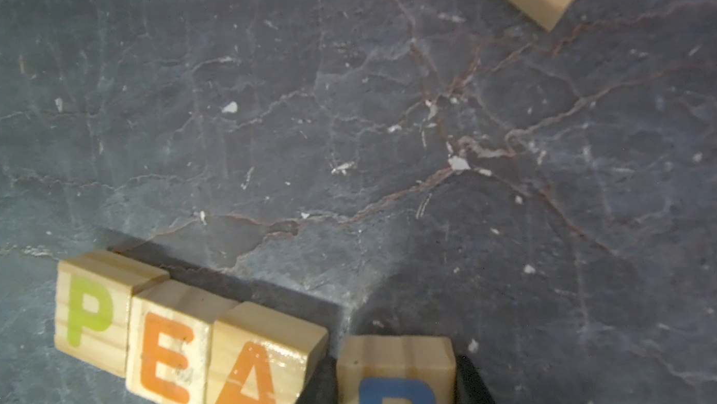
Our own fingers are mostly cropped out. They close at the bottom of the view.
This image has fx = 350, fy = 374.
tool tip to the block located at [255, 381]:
4.1 centimetres
